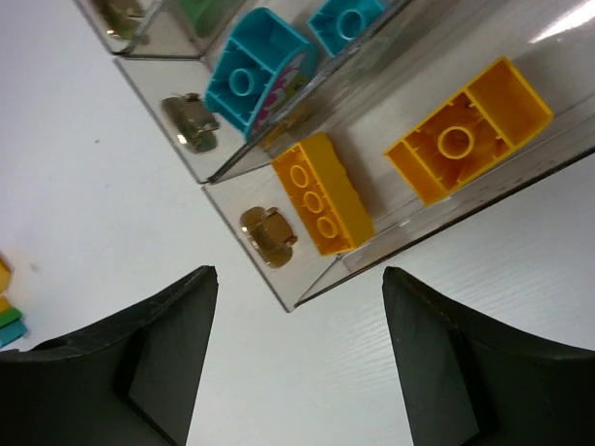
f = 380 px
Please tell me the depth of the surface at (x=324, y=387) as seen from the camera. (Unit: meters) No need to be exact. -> Somewhere near 0.29 m.
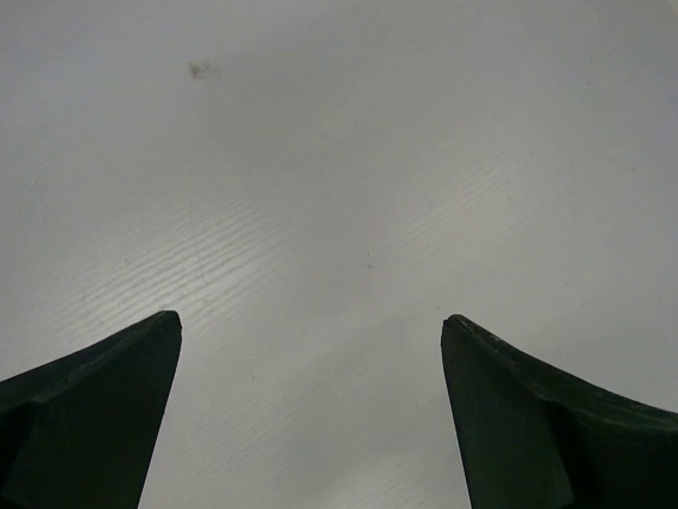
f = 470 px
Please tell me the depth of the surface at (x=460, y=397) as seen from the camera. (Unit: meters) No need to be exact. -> Somewhere near 0.13 m.
